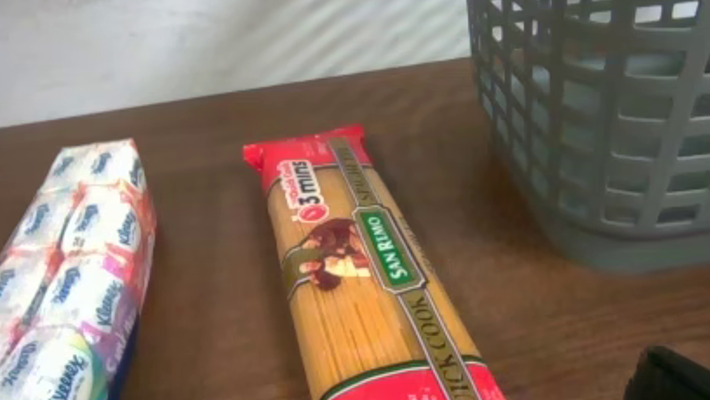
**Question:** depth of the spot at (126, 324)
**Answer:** Approximately 29.6 cm.

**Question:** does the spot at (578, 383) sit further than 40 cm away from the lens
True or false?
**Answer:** False

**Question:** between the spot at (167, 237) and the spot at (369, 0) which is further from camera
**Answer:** The spot at (369, 0), I'd say.

